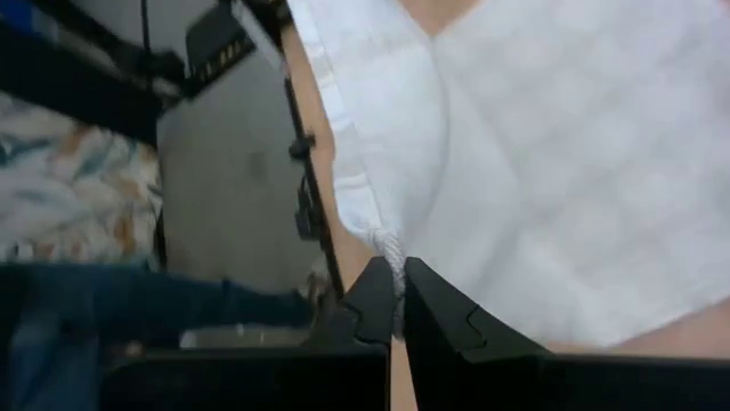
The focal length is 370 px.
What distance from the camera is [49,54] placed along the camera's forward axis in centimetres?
194.3

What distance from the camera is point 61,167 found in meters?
1.975

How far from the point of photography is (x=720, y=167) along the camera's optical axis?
0.385 metres

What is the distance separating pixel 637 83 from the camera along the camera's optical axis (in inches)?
17.08

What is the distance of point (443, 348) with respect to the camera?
6.6 cm

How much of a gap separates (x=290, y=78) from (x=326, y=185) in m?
0.246

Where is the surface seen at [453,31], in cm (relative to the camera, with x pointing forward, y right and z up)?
(56.4, 13.6, 26.8)

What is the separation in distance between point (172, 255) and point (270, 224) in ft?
2.573

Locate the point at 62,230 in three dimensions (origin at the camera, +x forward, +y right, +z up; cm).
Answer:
(188.2, -156.1, -12.3)

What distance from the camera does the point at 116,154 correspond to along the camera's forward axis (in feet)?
7.236

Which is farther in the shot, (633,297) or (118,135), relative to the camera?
(118,135)

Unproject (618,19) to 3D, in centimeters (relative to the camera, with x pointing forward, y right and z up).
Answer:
(45.4, 31.7, 23.2)

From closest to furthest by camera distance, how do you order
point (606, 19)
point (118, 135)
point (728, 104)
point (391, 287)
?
1. point (391, 287)
2. point (728, 104)
3. point (606, 19)
4. point (118, 135)

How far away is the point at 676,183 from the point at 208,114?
2334 mm

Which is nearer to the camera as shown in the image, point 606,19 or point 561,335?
point 561,335

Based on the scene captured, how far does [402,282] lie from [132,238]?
2.478 metres

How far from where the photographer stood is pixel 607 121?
44.3cm

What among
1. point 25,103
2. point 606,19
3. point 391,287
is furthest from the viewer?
point 25,103

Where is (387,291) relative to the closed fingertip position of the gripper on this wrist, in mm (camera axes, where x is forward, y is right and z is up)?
(-29, -6, 0)

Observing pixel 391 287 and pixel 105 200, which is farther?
pixel 105 200

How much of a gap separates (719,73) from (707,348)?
0.292 metres

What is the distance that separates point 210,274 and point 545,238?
1.907m

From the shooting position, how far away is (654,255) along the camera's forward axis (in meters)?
0.400

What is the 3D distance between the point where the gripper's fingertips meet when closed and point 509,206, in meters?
0.400

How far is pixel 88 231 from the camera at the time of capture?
198.1 cm

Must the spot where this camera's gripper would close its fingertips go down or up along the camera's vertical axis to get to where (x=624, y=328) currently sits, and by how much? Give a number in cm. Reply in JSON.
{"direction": "down", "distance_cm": 11.3}

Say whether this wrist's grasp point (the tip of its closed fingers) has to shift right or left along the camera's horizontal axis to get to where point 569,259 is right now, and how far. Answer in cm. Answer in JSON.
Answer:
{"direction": "right", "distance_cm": 23.1}
